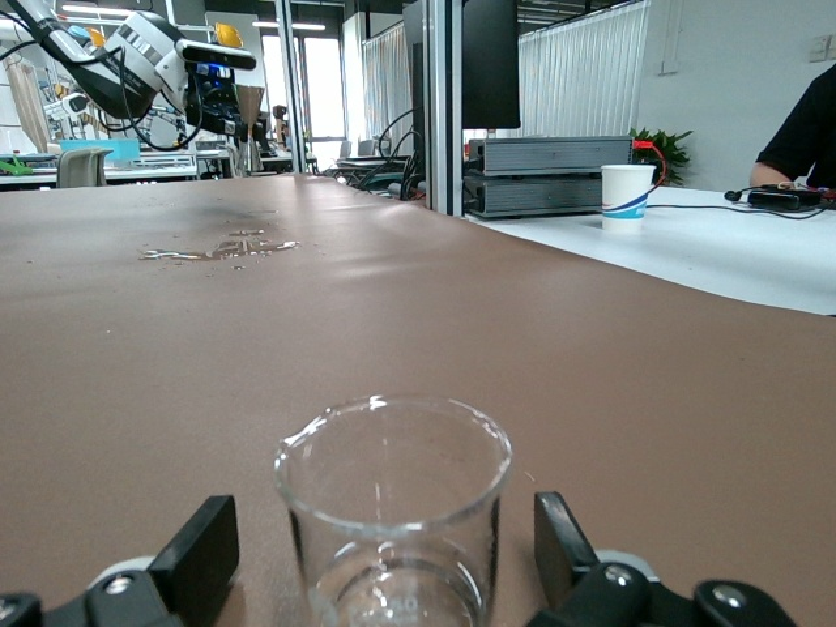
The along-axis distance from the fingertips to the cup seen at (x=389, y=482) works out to 2 centimetres.
